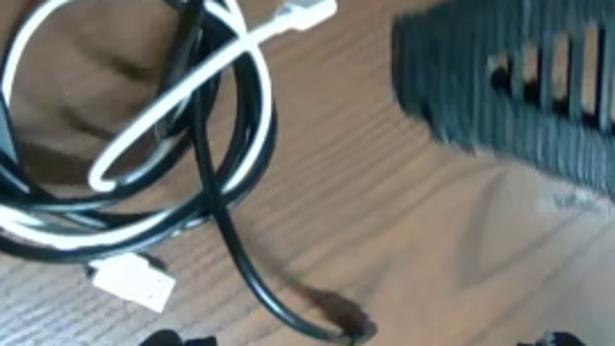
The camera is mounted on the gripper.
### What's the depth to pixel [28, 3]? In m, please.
about 0.23 metres

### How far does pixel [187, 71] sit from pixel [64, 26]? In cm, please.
about 4 centimetres

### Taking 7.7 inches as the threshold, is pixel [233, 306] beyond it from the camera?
yes

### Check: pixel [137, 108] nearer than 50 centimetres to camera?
yes

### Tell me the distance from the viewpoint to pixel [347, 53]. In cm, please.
about 30 centimetres

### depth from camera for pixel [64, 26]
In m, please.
about 0.24 metres

